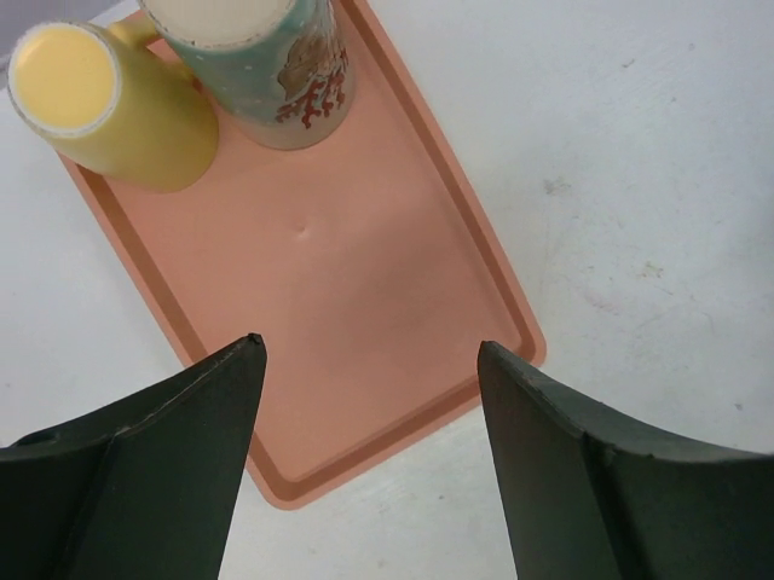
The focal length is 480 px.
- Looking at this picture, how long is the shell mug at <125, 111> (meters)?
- Measured end to end, the shell mug at <125, 111> is approximately 0.114 meters.
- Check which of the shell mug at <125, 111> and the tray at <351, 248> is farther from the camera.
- Of the shell mug at <125, 111> and the tray at <351, 248>, the camera is farther from the tray.
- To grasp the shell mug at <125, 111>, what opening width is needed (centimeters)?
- The real width of the shell mug at <125, 111> is roughly 7.9 centimeters.
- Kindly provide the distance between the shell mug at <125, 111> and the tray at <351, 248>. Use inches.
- Straight-line distance, the shell mug at <125, 111> to the tray at <351, 248>: 6.3 inches.
